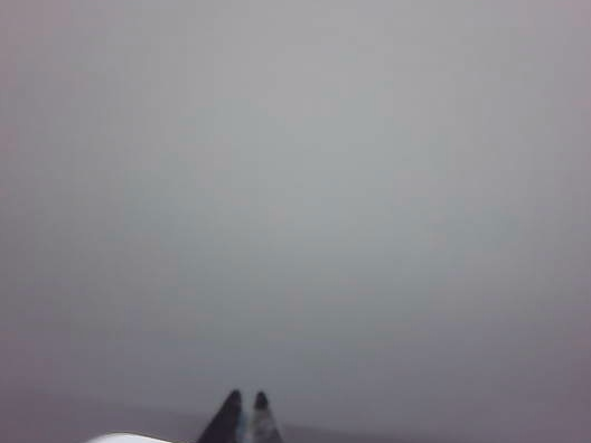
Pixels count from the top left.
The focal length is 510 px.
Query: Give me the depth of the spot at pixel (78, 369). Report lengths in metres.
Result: 0.842
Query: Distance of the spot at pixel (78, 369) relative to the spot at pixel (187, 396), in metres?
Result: 0.183
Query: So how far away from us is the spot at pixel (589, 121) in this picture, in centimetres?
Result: 73.7
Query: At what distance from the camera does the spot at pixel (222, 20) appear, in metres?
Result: 0.651
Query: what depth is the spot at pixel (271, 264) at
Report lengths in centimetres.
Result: 79.5
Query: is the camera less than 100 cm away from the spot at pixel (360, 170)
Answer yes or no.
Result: Yes.
